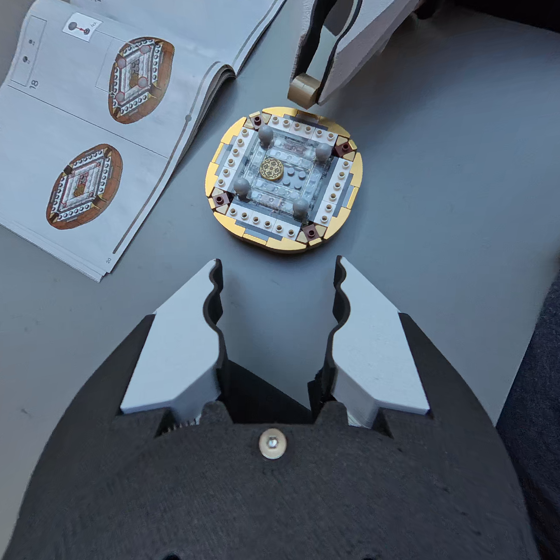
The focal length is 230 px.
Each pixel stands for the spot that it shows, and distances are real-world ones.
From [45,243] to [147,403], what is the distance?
0.19m

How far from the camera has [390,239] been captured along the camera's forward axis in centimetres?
16.2

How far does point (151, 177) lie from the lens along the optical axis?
17.7 centimetres

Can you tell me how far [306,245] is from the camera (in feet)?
0.48

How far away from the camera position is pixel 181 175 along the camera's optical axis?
179 mm

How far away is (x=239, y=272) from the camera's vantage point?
163 mm

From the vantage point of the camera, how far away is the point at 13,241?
17.5 cm

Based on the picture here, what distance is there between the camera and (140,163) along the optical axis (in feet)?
0.59

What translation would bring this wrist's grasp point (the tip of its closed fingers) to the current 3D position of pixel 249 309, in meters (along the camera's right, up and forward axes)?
(-0.020, -0.034, 0.006)

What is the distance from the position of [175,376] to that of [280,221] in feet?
0.36

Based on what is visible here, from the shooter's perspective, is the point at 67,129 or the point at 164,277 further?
the point at 67,129

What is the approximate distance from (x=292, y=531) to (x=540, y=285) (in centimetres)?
20.4

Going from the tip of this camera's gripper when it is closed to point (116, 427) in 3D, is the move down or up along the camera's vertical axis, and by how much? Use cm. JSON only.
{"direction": "down", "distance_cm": 5.0}

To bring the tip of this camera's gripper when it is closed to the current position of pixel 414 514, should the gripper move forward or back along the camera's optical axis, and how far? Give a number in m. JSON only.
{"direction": "back", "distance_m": 0.112}

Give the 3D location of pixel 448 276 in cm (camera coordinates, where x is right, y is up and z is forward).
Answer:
(11.2, 0.2, 15.6)

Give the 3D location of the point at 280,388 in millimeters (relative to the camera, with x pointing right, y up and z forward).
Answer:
(0, -69, 149)

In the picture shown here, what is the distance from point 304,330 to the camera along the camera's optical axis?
154 millimetres

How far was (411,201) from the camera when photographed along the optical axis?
166 mm

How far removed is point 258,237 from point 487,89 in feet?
0.69

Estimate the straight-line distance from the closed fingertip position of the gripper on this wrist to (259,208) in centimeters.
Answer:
3.4

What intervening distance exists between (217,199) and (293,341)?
0.11 m

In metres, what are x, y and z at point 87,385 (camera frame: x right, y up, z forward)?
(-0.054, -0.030, 0.066)

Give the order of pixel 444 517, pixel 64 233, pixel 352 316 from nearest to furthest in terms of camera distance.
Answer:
pixel 444 517 → pixel 352 316 → pixel 64 233

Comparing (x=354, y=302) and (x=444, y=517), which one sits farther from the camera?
(x=354, y=302)

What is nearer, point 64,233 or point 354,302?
point 354,302

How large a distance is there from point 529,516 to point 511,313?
0.15 metres

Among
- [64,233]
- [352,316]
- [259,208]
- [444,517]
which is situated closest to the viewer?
[444,517]
